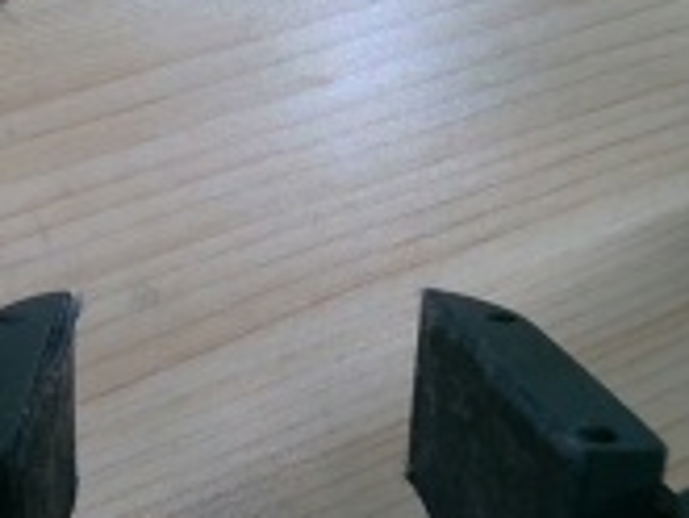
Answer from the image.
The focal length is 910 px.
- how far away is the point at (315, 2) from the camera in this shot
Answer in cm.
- 21.9 cm
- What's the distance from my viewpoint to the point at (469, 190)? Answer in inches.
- 7.1 in
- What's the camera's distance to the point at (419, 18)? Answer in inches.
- 8.6 in
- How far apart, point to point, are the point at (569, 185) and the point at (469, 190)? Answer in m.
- 0.019 m
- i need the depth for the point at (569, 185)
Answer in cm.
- 18.4 cm
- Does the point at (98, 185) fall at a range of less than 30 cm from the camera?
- yes
